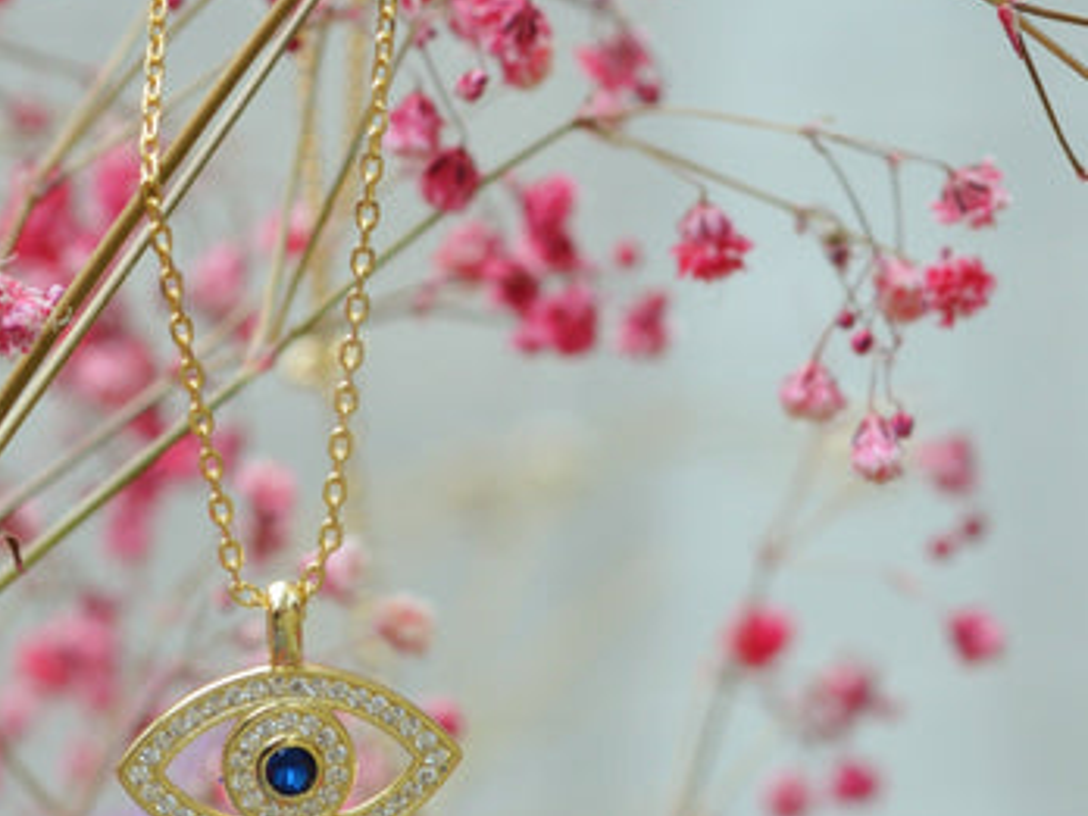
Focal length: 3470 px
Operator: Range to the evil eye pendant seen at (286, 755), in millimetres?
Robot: 216
